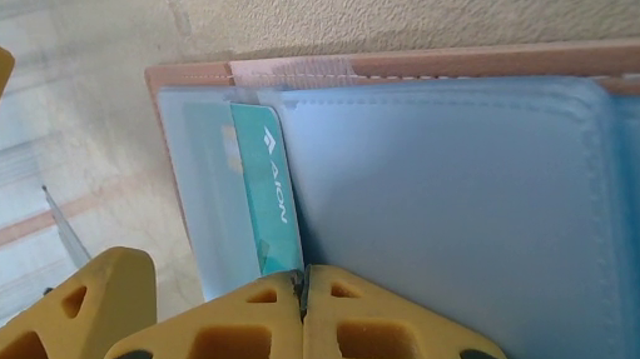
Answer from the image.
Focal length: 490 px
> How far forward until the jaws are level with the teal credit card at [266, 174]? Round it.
Around 2cm
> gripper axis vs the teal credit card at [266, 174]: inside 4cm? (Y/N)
Y
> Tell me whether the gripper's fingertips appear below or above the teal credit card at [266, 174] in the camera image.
Below
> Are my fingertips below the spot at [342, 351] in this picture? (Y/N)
N
